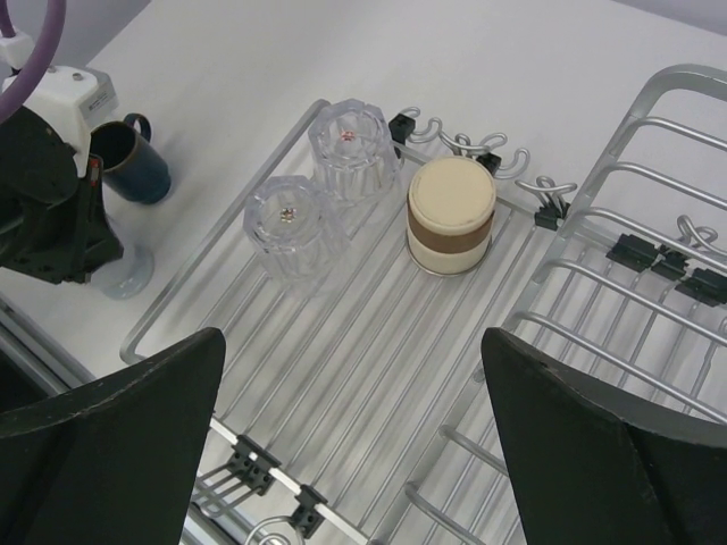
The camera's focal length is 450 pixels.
[INFO] required lateral move for the cup @ (293, 227): Left
[INFO] the silver dish rack @ (357, 386) fingertip range: 277 mm
[INFO] Euclidean distance to the dark blue mug @ (134, 170) from fingertips: 412 mm
[INFO] the cup @ (293, 227) depth along approach from the jaw tips: 163 mm
